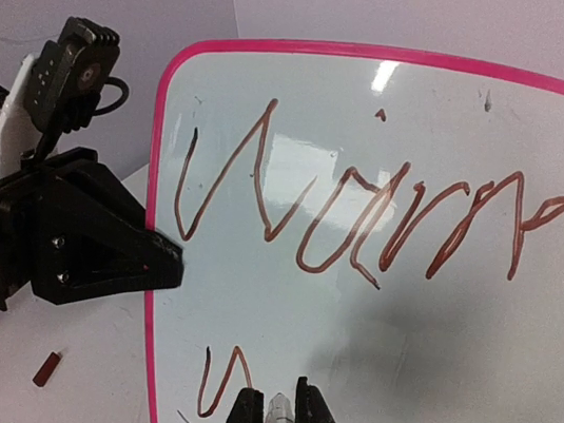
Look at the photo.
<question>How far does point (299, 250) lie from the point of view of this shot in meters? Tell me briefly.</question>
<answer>0.149 m or so.</answer>
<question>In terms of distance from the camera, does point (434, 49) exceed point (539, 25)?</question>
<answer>yes</answer>
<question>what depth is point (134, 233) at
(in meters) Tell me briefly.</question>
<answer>Roughly 0.162 m.</answer>
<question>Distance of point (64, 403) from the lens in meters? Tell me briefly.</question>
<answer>About 0.281 m.</answer>
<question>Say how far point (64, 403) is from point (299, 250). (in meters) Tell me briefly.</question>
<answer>~0.311 m</answer>
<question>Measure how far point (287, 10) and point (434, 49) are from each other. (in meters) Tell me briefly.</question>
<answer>Best guess: 0.251 m.</answer>
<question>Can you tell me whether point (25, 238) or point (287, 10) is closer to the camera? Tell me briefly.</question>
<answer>It looks like point (25, 238) is nearer.</answer>
